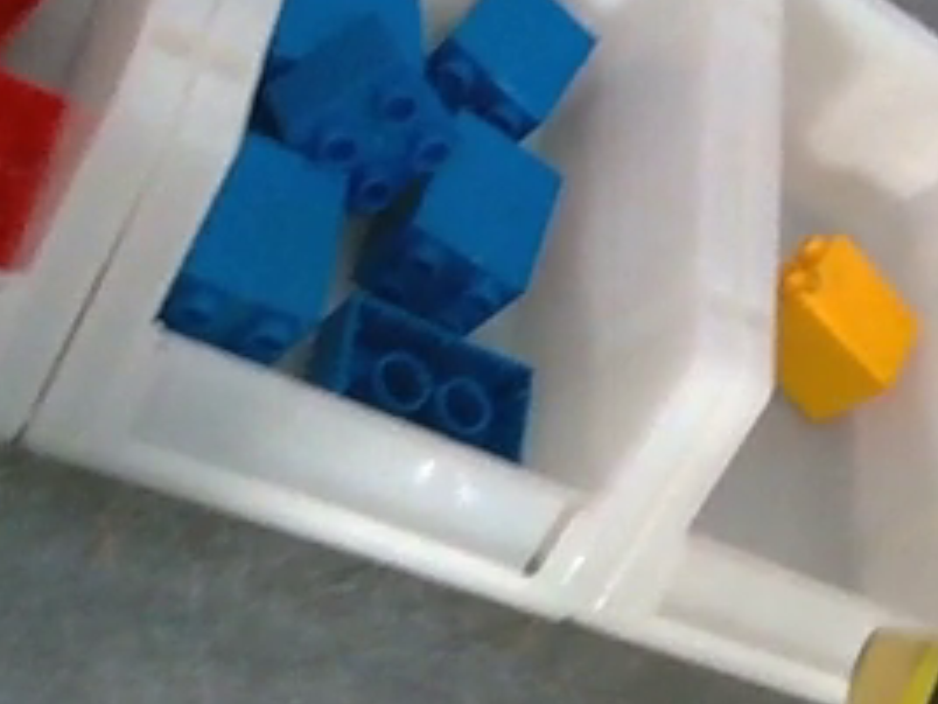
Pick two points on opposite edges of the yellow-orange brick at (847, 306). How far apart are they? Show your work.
Actual size ≈ 4.9 cm
Endpoints: (847, 239), (847, 408)
Apparent size = 408 − 239 = 169 px
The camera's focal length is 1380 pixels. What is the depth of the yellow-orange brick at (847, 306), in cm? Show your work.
Depth = focal length × actual size ÷ apparent size = 1380 × 4.9 ÷ 169 = 40.0 cm
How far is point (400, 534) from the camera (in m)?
0.28
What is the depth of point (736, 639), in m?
0.32
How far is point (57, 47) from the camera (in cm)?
30.7
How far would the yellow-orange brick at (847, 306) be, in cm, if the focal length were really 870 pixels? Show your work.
Depth = focal length × actual size ÷ apparent size = 870 × 4.9 ÷ 169 = 25.2 cm
